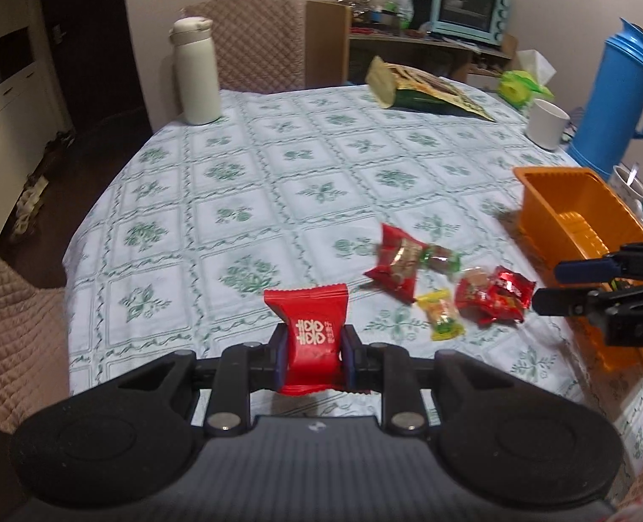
[request] distance from camera to the point at (404, 383)?
[reply] Approx. 7.7 cm.
[request] In this image, which is closer: the point at (208, 343) or the point at (452, 359)?
[reply] The point at (452, 359).
[request] Tell me the distance from the camera to the point at (449, 195).
[reply] Approx. 35.6 cm.
